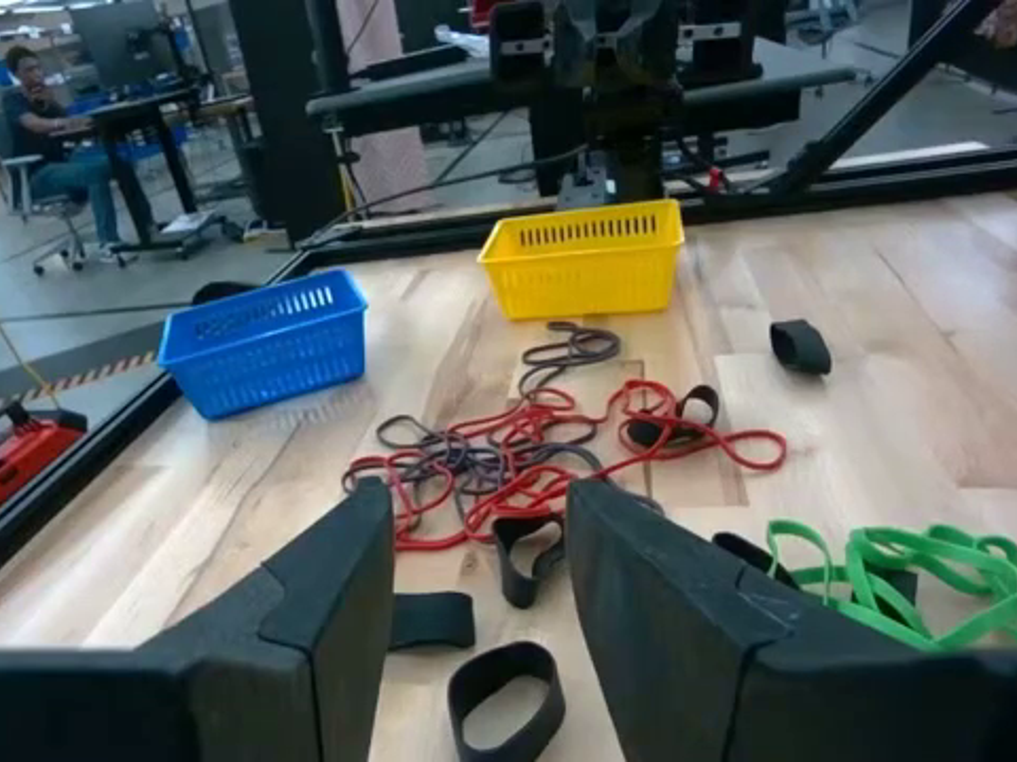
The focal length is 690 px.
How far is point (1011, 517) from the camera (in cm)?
28.2
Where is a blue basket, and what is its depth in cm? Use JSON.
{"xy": [265, 346], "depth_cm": 48.1}
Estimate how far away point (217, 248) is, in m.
4.312
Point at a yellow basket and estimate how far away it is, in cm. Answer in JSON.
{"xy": [575, 263], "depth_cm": 51.1}
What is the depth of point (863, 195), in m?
0.629
